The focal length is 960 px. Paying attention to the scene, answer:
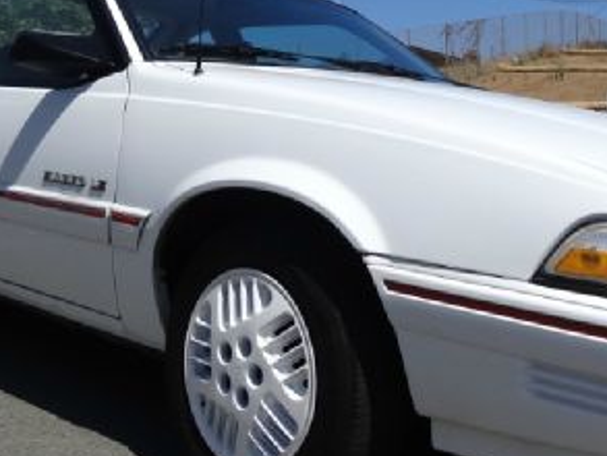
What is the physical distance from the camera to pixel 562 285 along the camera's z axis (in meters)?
1.87

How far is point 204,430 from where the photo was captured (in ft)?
8.13

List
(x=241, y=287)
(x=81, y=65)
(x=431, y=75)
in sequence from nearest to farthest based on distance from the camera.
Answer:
(x=241, y=287) → (x=81, y=65) → (x=431, y=75)

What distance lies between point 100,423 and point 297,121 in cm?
129

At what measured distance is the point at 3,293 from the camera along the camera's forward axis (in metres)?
3.29

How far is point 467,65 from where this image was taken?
27.2m

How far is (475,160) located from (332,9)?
6.13ft

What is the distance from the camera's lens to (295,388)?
226cm

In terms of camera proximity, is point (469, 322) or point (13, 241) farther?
point (13, 241)

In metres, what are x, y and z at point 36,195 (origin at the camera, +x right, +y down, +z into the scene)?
(-0.81, -0.10, 2.94)

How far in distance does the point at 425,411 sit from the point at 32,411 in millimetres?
1553

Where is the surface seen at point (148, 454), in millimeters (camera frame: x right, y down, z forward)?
(-440, 643, 2782)

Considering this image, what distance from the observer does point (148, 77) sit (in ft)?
8.84

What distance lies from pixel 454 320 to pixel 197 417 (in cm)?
83

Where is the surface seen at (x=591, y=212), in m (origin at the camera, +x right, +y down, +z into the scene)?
(0.57, -0.03, 1.86)

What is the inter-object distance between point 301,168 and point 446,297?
491 mm

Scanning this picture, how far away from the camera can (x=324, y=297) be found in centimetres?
218

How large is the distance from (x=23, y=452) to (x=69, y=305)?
45cm

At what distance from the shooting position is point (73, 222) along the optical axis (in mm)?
2810

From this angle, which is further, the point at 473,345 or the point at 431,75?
the point at 431,75

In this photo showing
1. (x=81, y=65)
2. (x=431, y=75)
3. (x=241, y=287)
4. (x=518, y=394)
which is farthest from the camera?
(x=431, y=75)

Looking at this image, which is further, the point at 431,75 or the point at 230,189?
the point at 431,75

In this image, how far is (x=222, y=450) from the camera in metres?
2.43
